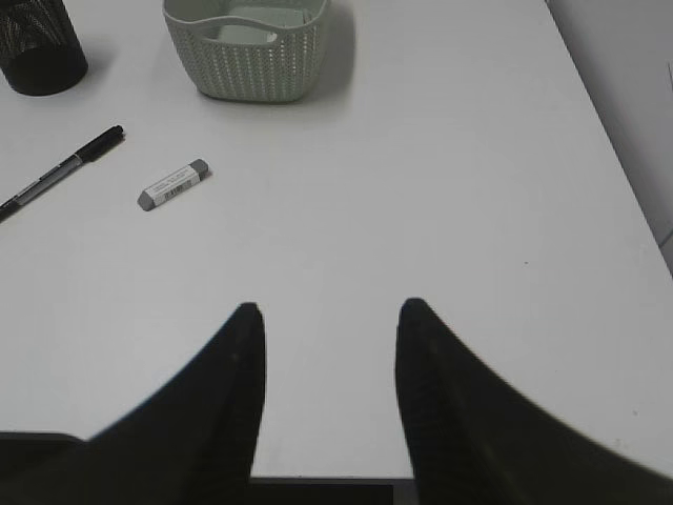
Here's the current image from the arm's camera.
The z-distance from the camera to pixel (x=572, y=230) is 0.43 m.
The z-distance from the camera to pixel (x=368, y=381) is 0.35 m.
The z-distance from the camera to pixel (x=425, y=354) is 0.09 m.
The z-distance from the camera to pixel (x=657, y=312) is 0.39 m.
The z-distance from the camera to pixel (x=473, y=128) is 0.51 m.
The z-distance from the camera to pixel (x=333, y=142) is 0.49 m.
